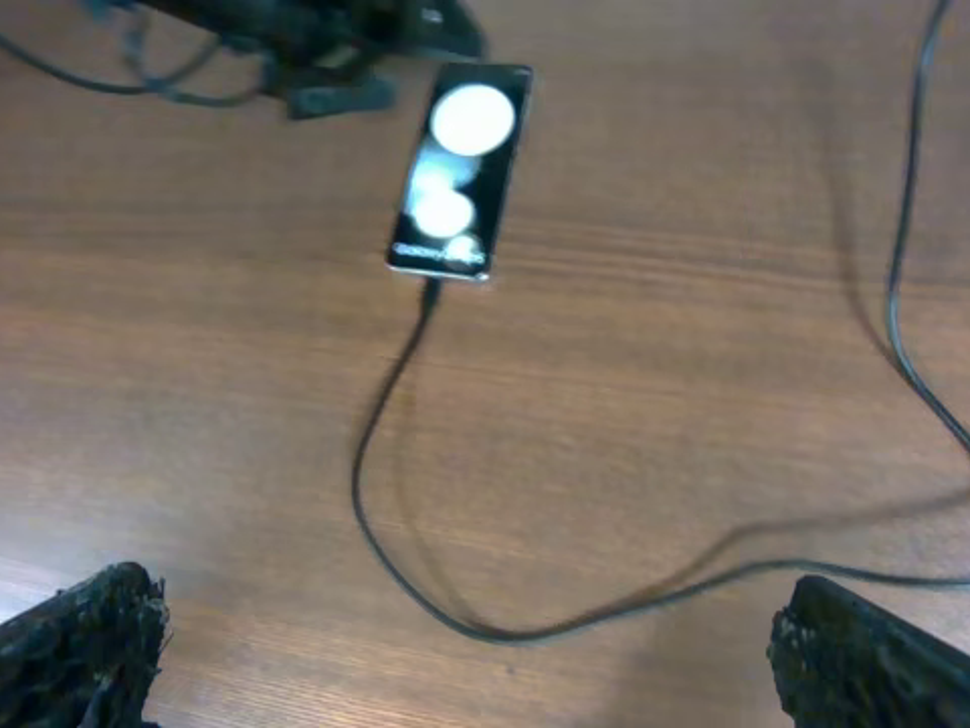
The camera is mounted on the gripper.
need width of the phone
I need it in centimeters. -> Approx. 6.8 cm
